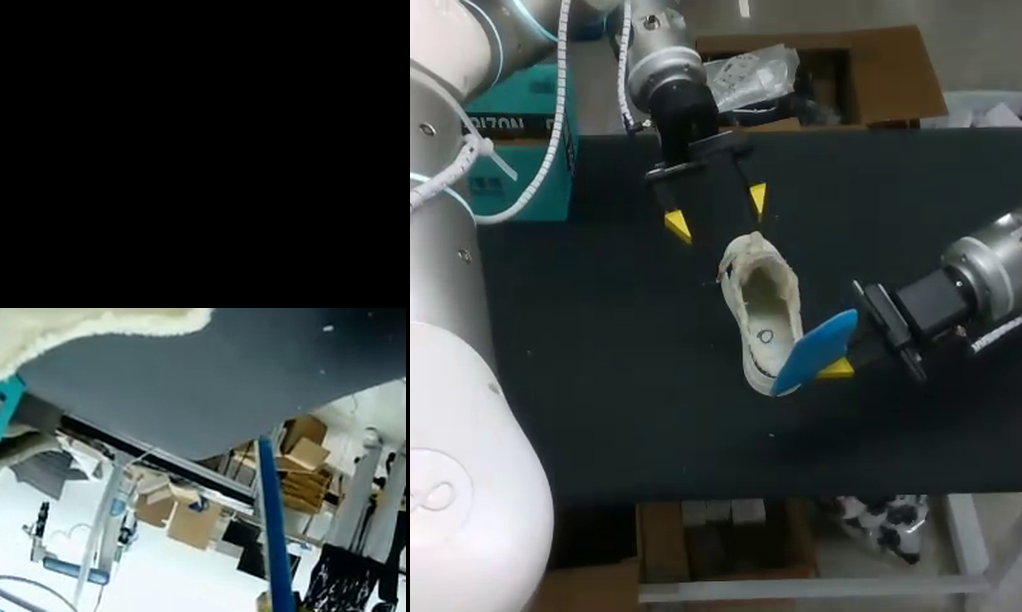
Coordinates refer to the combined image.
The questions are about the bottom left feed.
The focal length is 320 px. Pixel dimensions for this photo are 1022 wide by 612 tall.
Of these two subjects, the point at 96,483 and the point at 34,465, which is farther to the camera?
the point at 96,483

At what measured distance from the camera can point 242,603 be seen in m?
3.270

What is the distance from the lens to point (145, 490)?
1.625 metres

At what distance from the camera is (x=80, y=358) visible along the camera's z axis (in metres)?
0.379

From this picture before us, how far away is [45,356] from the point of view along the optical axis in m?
0.427

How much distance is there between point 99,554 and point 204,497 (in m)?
0.692

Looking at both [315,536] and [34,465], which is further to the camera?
[315,536]

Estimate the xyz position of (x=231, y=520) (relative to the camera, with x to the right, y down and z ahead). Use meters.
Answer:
(0.277, 0.603, 3.164)

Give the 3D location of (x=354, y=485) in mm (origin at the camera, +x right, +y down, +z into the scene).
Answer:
(912, 149, 1797)

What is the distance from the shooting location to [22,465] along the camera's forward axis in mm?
2808

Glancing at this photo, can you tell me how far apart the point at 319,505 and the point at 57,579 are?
279.7 centimetres

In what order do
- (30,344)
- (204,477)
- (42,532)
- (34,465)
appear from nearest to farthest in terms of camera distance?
(30,344) → (204,477) → (42,532) → (34,465)

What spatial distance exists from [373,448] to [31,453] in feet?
7.188

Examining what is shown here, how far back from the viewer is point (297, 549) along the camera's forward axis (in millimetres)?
3107

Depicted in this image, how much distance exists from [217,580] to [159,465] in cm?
221.4

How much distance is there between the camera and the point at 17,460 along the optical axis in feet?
5.937

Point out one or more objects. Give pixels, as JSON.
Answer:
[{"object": "insole", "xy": [274, 540]}]

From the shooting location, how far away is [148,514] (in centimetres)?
182.6
